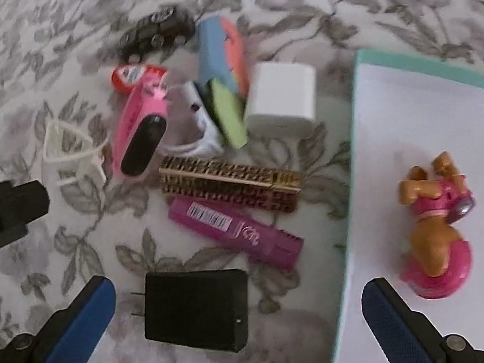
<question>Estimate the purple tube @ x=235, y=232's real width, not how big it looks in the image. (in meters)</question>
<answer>0.023 m</answer>
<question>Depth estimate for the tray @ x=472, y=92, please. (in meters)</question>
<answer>0.161 m</answer>
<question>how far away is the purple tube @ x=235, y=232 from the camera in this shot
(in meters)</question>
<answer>0.163 m</answer>
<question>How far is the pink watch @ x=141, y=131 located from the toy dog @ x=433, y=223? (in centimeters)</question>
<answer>16.5 cm</answer>
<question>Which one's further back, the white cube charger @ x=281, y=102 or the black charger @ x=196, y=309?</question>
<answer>the white cube charger</answer>
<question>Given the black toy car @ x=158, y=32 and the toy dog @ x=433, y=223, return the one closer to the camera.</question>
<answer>the toy dog</answer>
